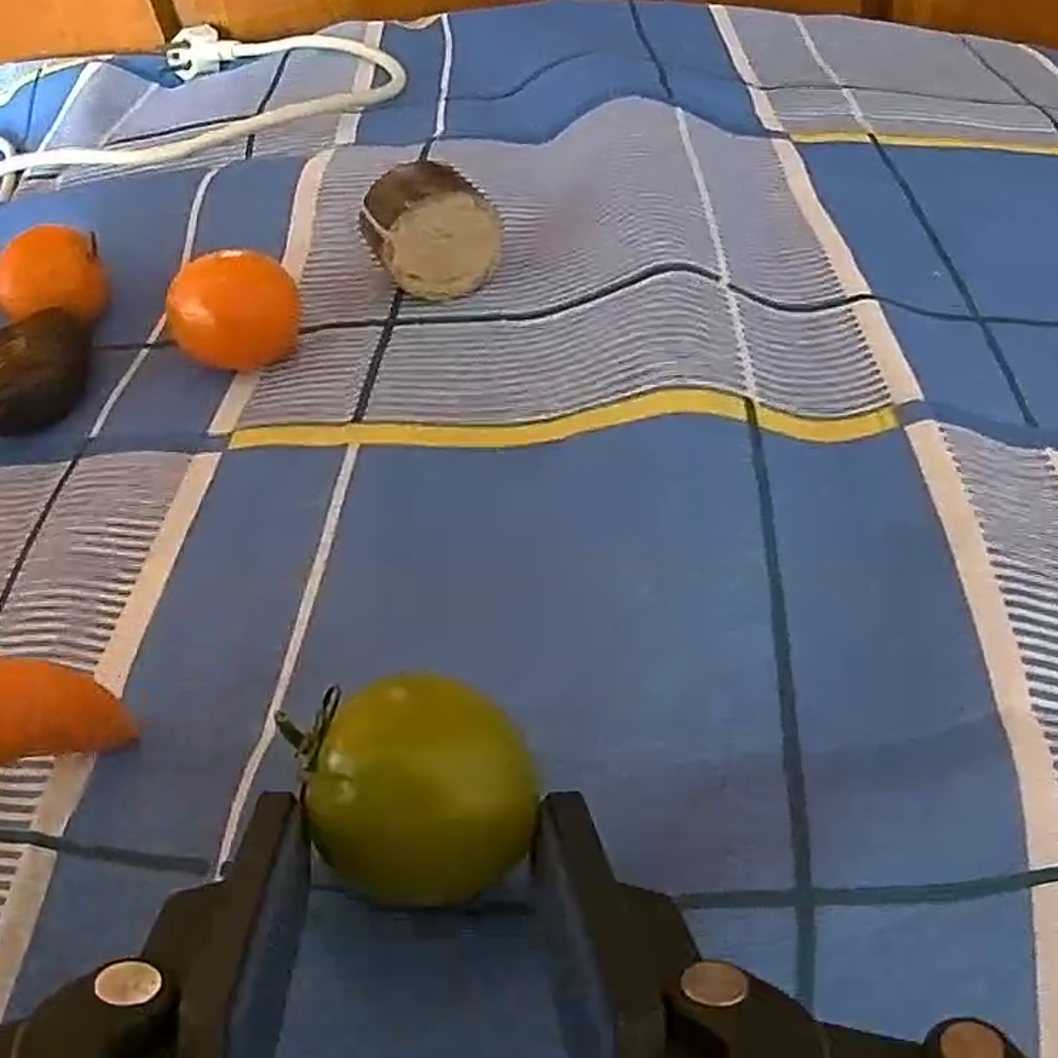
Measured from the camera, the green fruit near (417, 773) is 0.110 meters away.
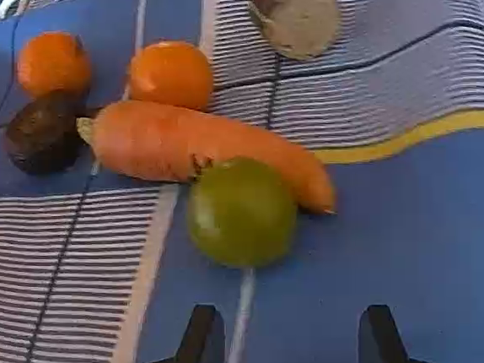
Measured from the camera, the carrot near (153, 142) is 0.177 meters away.
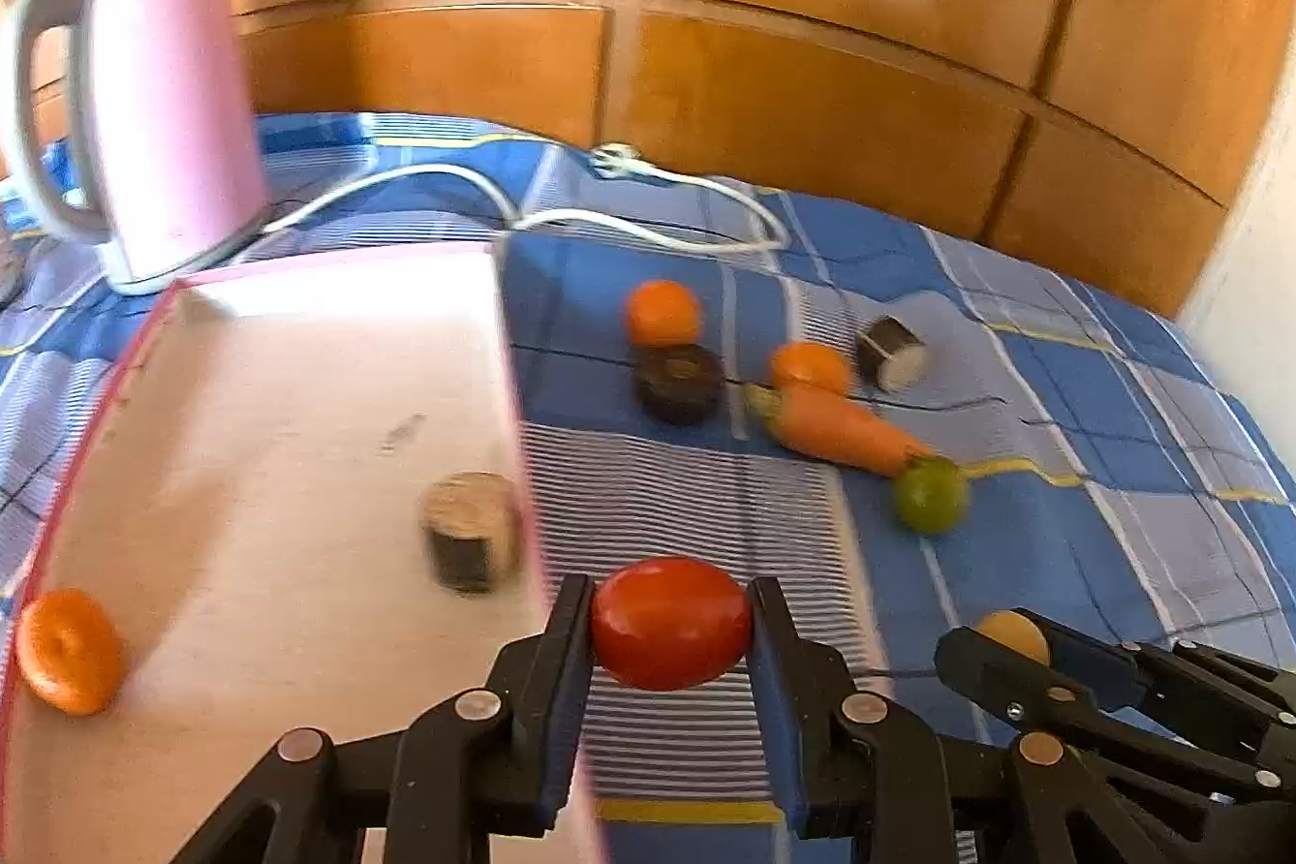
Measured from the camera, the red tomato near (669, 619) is 0.103 meters away.
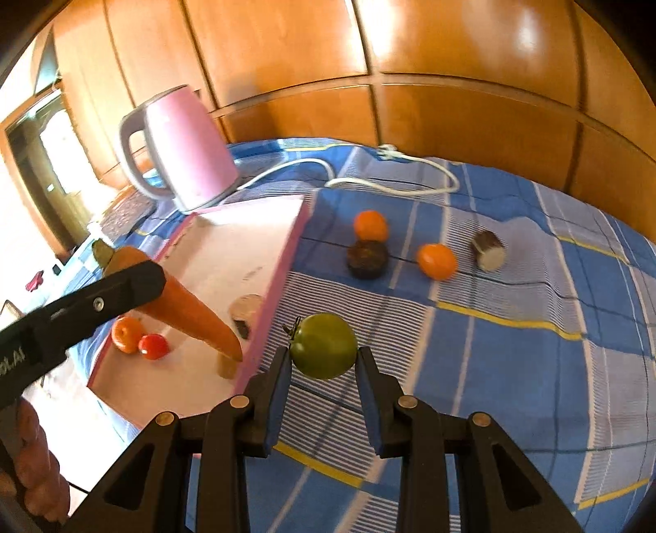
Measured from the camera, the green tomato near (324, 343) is 0.110 meters away.
